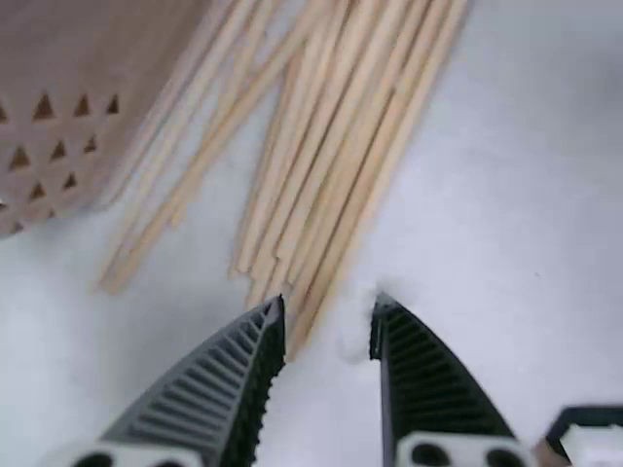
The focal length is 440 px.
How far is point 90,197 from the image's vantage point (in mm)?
170

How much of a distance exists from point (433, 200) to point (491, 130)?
0.031 meters

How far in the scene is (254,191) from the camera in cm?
16.8

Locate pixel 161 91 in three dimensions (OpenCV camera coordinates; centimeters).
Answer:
(-5.0, -4.9, 16.0)

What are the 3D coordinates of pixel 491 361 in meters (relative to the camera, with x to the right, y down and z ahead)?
(0.080, 0.056, 0.187)

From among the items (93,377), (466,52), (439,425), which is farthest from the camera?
(93,377)

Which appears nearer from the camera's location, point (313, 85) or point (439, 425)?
point (439, 425)

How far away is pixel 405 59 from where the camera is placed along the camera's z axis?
151 millimetres

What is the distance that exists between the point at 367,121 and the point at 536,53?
58mm

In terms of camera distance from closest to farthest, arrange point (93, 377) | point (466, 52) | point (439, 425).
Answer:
point (439, 425) < point (466, 52) < point (93, 377)

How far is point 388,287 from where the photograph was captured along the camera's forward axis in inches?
7.06

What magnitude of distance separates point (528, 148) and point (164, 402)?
0.463 feet

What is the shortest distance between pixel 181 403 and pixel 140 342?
11.8cm

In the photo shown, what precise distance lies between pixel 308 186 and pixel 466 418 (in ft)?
0.329

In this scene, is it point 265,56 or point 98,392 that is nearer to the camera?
point 265,56

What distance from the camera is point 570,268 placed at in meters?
0.170

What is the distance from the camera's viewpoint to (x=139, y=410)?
0.294 feet

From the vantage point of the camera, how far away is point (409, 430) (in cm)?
8.4

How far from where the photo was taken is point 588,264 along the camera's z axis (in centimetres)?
16.9

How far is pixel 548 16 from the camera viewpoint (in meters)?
0.142

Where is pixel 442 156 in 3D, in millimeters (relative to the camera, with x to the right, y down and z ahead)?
(51, -26, 159)

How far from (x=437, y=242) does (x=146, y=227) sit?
0.377 feet

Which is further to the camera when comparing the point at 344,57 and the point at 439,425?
the point at 344,57
